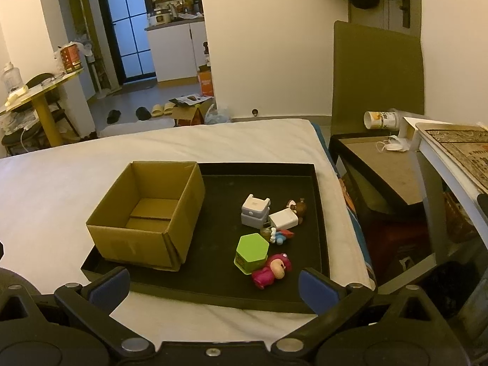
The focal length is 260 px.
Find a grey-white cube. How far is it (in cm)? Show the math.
Position in the image: (255, 211)
Edges: (251, 227), (258, 198)
Size in the image = √((258 − 251)² + (227 − 198)²) = 30 px
Real size ≈ 5.2 cm
Depth = focal length × real size ÷ size in the image = 260 × 5.2 ÷ 30 = 45.1 cm
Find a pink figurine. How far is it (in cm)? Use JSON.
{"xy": [271, 269], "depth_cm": 36.5}
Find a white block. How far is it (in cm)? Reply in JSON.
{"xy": [283, 219], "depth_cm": 44.9}
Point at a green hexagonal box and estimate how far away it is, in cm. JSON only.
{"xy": [251, 251], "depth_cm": 36.7}
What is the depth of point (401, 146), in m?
0.619
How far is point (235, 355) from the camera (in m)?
0.053
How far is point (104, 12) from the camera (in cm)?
240.1
